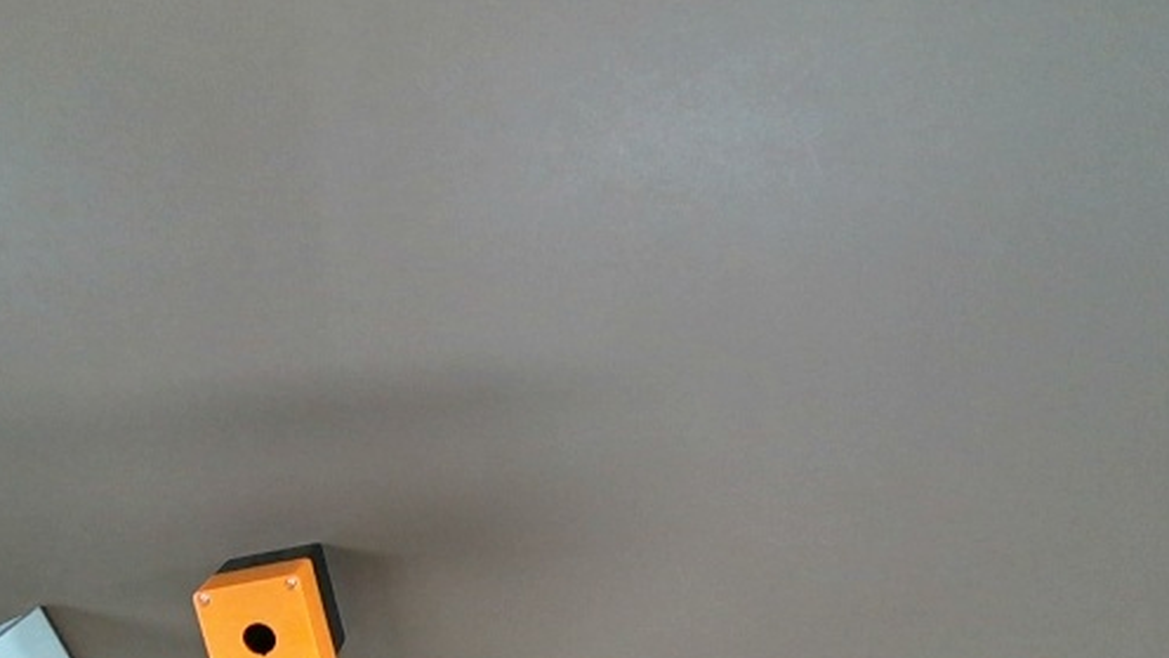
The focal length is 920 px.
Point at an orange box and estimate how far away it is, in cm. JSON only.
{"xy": [269, 621], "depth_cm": 59.0}
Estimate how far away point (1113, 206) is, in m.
0.60
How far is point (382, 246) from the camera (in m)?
0.61
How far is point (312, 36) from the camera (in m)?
0.59
